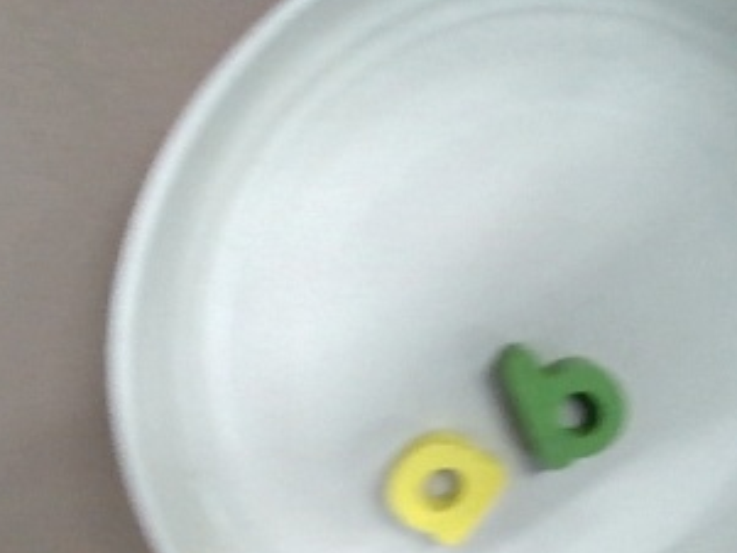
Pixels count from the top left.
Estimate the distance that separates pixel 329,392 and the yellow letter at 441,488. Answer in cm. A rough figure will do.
Approx. 4 cm.
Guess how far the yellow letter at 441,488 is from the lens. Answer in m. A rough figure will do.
Approx. 0.23 m.
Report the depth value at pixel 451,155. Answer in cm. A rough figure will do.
Approx. 22 cm.
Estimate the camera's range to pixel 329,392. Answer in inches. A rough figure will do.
Approx. 9 in.
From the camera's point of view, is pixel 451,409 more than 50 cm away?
No.
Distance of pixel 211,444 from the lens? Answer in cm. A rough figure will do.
Approx. 22 cm.
